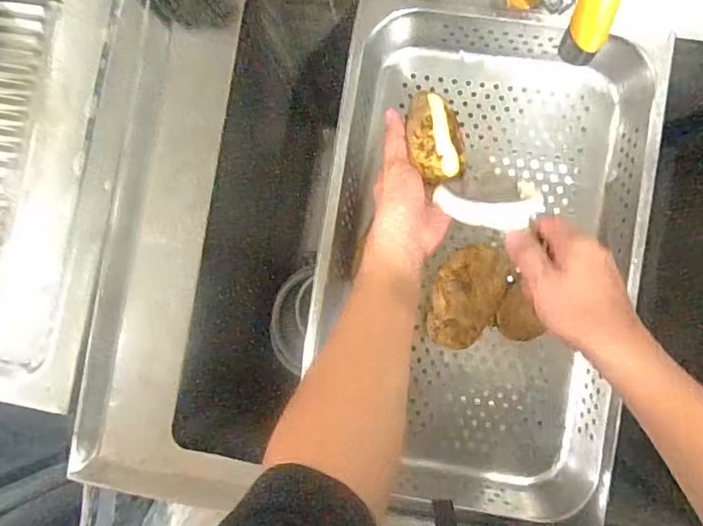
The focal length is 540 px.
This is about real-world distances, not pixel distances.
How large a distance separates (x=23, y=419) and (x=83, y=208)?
0.65m

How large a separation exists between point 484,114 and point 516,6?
0.12 m

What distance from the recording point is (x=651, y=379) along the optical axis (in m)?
0.38

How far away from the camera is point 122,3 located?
24.06 inches

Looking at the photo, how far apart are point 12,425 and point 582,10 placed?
114.1 cm

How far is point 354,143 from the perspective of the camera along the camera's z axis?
59.2 cm

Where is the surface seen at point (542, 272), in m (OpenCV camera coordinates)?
(0.146, 0.007, 0.413)

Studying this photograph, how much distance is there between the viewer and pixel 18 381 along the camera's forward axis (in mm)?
593

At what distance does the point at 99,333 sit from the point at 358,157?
0.34 meters

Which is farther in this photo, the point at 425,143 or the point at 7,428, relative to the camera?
the point at 7,428

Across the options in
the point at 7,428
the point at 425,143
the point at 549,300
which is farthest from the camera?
the point at 7,428

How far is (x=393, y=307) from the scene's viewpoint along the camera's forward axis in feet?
1.50

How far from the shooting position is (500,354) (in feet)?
2.00

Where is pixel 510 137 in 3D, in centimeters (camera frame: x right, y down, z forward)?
(18.3, -14.5, 62.2)

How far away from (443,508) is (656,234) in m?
0.37

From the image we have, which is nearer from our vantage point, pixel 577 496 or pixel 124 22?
pixel 577 496

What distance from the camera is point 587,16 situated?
0.30 metres

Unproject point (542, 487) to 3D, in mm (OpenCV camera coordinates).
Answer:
(200, 235, 565)

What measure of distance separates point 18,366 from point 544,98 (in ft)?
2.14

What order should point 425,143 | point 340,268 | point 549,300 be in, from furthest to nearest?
point 340,268 → point 425,143 → point 549,300

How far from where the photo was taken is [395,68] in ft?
2.04

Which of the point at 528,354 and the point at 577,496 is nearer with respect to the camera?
the point at 577,496

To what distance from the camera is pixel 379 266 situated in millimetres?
469
